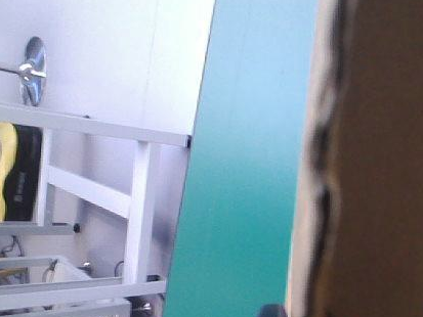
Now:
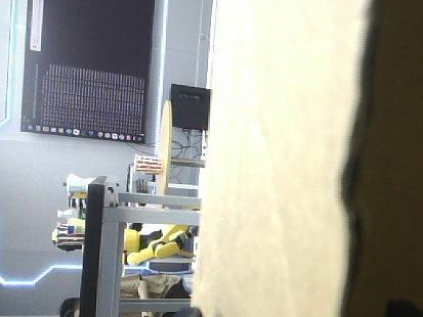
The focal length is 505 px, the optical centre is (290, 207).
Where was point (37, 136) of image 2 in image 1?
out of view
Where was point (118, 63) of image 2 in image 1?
out of view
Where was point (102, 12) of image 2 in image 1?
out of view
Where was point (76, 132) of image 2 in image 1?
out of view
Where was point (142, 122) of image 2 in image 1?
out of view
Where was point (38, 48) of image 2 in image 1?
out of view
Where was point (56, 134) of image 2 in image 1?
out of view
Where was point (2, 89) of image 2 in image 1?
out of view
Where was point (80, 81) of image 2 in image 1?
out of view
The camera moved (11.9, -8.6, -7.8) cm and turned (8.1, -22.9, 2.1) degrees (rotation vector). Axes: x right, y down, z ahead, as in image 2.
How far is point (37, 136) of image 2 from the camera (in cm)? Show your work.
In image 1: out of view, so can't triangulate
Depth ~ 508.7 cm
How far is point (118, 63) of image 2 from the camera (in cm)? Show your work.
In image 1: out of view, so can't triangulate
Depth ~ 511.7 cm
